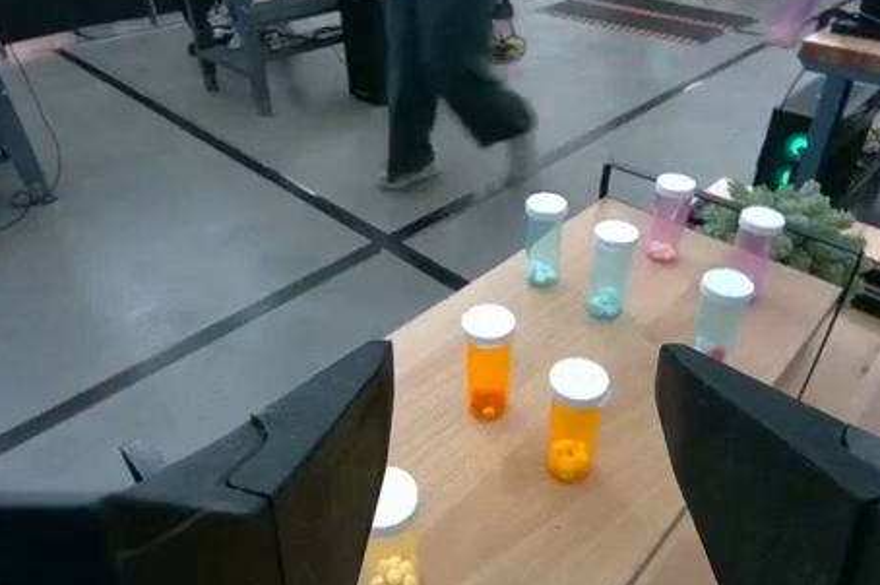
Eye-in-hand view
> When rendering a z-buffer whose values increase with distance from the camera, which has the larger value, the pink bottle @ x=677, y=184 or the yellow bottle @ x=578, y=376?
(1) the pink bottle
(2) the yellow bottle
1
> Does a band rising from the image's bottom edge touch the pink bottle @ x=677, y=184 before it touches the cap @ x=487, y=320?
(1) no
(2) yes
1
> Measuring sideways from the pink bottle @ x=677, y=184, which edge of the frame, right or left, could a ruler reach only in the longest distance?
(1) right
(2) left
2
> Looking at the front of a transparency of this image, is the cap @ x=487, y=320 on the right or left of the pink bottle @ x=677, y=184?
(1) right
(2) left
2
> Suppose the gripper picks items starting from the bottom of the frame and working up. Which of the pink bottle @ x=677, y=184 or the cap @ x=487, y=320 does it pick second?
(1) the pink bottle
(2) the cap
1
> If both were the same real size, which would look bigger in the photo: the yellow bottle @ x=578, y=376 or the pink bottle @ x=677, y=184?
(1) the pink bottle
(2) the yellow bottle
2
